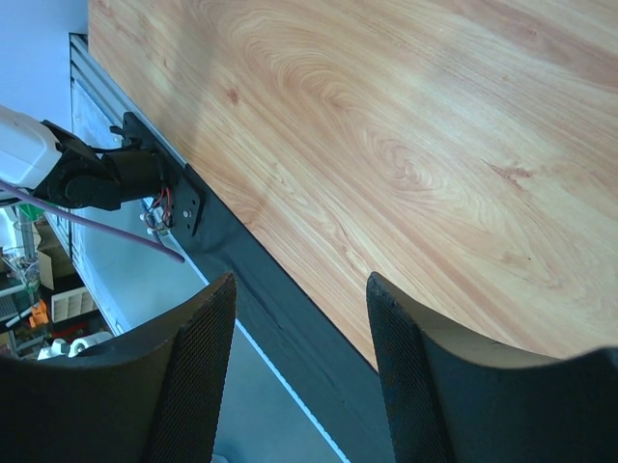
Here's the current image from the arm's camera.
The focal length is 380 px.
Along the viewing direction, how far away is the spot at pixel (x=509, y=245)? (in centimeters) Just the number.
22.5

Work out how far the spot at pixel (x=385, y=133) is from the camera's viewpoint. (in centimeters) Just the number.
26.3

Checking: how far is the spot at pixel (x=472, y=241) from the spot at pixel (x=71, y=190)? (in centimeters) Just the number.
38.1

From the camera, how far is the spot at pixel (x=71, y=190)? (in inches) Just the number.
15.1

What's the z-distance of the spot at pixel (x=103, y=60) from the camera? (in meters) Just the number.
0.541

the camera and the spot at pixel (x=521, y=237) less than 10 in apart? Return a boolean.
true

